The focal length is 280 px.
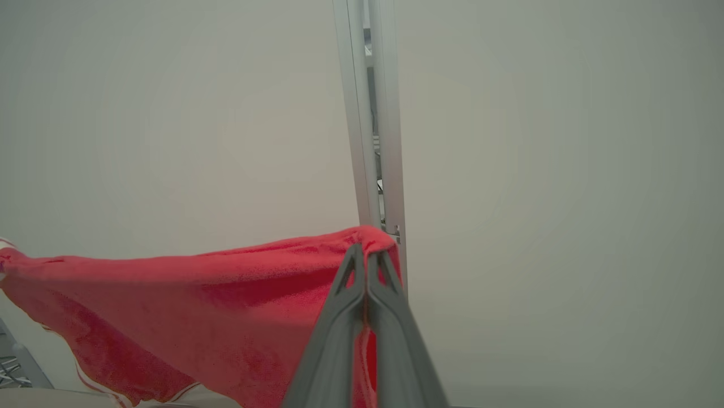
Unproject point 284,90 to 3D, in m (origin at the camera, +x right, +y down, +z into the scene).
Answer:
(-0.114, -0.196, 0.408)

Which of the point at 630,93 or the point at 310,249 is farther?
the point at 630,93

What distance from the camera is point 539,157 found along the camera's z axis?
0.389 meters

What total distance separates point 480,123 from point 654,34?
0.731ft

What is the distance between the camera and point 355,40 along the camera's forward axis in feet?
1.254

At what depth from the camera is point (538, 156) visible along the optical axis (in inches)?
15.31

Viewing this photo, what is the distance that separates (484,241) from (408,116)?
8.95 inches

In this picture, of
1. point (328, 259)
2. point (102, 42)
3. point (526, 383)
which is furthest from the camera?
point (526, 383)

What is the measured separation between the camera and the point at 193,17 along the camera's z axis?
0.377 m

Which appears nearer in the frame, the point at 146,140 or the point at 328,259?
the point at 328,259

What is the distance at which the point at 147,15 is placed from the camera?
380 millimetres

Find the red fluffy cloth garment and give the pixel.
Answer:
[170,294]

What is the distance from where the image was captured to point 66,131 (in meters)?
0.457

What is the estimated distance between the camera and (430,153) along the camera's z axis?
1.385ft

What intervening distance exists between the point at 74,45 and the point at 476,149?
0.630m

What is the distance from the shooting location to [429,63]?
38.7cm

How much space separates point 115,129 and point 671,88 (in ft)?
2.644

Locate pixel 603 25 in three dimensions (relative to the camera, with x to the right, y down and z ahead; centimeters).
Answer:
(29.8, -24.5, 32.7)
